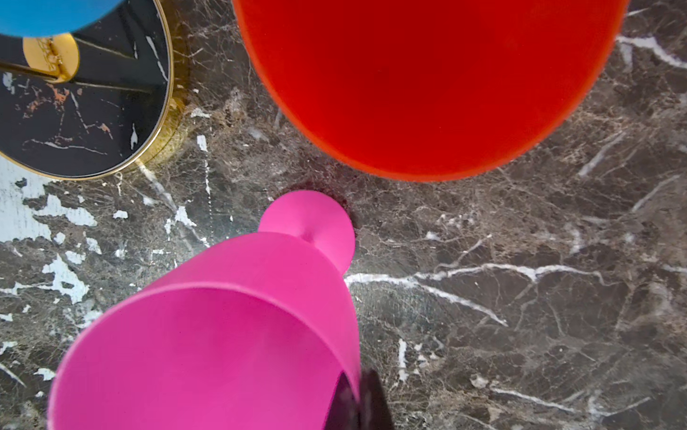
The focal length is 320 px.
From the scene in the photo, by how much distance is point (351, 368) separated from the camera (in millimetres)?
81

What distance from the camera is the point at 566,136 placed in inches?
8.98

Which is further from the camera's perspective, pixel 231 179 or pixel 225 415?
pixel 231 179

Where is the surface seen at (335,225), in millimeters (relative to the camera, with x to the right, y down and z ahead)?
(-5, 7, 239)

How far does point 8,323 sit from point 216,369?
0.276m

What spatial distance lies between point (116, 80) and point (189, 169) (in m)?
0.068

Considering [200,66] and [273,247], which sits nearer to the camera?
[273,247]

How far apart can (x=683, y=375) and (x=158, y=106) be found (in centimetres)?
47.4

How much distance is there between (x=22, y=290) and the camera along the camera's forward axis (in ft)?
0.894

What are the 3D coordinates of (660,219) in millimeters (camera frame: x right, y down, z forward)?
(251, 3, 240)

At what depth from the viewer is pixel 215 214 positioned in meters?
0.251

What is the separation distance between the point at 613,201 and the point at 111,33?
0.371m

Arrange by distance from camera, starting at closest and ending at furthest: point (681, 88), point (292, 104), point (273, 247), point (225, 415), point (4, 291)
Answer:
point (292, 104) < point (273, 247) < point (225, 415) < point (681, 88) < point (4, 291)

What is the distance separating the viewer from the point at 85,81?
0.212 metres

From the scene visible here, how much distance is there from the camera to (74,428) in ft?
0.291

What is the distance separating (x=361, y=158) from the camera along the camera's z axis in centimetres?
7.4

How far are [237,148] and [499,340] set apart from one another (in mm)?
260

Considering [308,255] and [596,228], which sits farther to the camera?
[596,228]

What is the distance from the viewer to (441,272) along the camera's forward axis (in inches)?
10.11

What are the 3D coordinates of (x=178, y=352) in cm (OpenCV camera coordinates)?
(-6.0, 4.7, 12.0)

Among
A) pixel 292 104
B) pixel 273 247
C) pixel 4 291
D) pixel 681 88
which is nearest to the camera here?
pixel 292 104

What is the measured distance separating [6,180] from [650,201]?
494 millimetres

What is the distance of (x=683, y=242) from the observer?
0.801 feet
